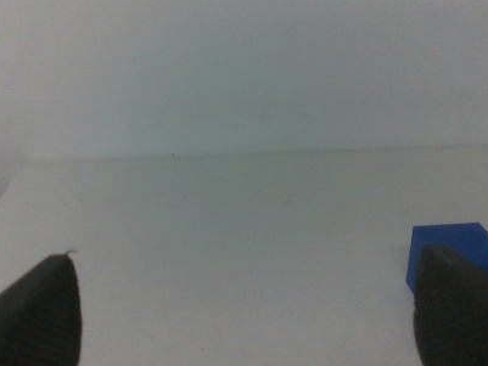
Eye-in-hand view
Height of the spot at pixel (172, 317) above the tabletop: 0.0 inches
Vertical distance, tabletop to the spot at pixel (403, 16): 6.1 inches
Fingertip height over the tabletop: 7.7 inches
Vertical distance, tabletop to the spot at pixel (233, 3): 6.9 inches
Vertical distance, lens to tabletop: 10.7 inches
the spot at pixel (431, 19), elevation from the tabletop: 6.0 inches
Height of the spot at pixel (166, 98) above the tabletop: 2.8 inches
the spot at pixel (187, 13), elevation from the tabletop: 6.6 inches
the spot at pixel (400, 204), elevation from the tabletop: 0.0 inches
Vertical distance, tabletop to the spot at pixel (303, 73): 3.8 inches
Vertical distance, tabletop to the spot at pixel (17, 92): 3.3 inches
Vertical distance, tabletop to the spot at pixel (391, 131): 0.8 inches
